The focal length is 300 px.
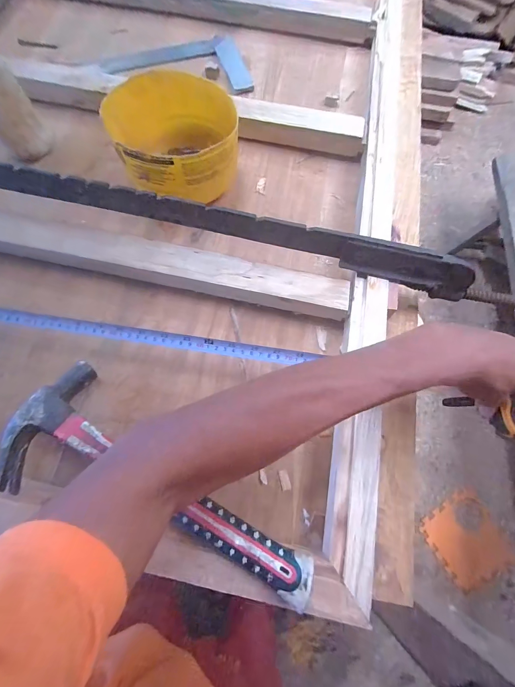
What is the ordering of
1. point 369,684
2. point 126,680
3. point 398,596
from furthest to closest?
point 369,684, point 126,680, point 398,596

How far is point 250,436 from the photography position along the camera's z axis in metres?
0.20

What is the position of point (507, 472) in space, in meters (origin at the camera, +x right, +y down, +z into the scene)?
(1.062, 0.550, 1.281)

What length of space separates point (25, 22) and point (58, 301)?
2.075 ft

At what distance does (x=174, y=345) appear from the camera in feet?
1.10

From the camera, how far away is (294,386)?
213mm

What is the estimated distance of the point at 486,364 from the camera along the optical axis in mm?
232

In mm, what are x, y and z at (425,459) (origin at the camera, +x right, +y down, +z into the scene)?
(754, 518, 1348)

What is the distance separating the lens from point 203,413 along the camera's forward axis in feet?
0.68

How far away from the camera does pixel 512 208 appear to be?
130.4 cm

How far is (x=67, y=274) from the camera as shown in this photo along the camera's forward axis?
416 mm

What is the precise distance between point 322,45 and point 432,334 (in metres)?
0.67

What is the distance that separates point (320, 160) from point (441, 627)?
2.533ft

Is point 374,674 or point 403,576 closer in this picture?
point 403,576

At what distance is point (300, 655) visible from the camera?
1.17 metres

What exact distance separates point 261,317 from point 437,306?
1513 millimetres

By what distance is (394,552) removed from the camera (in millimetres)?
317

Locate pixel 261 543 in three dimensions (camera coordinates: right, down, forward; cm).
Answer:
(0.3, 17.3, 26.2)

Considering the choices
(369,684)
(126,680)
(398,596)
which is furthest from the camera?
(369,684)

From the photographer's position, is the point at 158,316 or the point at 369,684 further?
the point at 369,684

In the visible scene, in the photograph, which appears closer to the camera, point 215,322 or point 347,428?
point 347,428

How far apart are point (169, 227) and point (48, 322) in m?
0.21

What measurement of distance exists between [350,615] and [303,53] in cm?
86.7
